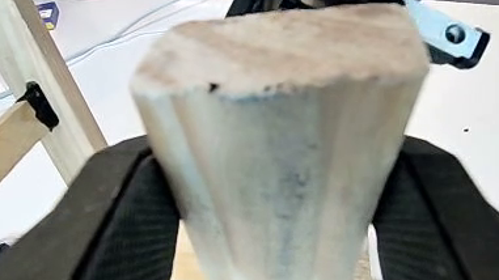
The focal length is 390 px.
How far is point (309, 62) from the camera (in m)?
0.062
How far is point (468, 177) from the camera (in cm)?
6.9
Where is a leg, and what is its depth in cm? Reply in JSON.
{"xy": [283, 149], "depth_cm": 6.6}
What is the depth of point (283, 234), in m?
0.083
